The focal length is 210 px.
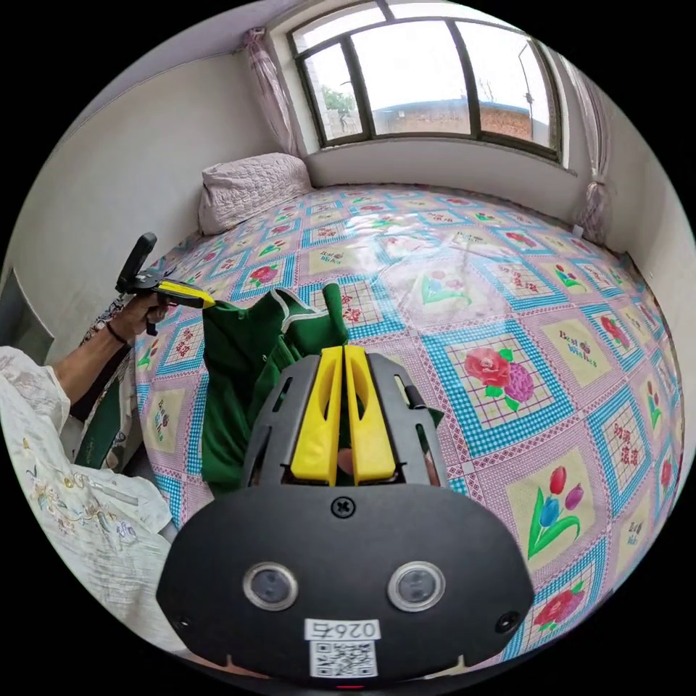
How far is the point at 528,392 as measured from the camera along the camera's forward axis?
1.025ft

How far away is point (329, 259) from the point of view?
2.423ft

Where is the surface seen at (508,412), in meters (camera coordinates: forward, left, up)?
(0.304, -0.296, -0.106)

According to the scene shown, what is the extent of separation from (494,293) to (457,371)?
318 millimetres

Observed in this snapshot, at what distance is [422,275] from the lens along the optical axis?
1.916 feet

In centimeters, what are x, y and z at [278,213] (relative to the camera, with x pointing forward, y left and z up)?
(144.0, 59.5, 119.3)

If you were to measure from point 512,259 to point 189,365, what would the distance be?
1171mm

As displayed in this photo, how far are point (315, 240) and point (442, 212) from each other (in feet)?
2.29

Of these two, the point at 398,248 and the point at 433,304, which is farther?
the point at 398,248

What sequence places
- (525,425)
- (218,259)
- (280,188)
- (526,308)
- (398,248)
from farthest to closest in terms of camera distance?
1. (280,188)
2. (218,259)
3. (398,248)
4. (526,308)
5. (525,425)

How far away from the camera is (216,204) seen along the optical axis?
53.32 inches

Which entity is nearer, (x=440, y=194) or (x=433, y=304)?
(x=433, y=304)

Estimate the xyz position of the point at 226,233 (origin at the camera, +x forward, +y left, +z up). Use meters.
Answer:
(1.491, 1.121, 1.104)

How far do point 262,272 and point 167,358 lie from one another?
1.700 ft

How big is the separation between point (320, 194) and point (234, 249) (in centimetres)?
108.0

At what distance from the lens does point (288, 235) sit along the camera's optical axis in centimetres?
101.6

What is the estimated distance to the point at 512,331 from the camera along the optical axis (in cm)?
40.4

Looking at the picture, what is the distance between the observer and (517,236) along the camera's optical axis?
66.3 cm

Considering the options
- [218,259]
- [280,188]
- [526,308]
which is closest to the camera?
[526,308]

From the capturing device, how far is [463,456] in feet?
0.93

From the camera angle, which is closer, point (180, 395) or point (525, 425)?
point (525, 425)

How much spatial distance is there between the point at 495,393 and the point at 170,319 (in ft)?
3.98

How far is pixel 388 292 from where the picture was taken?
1.824 ft
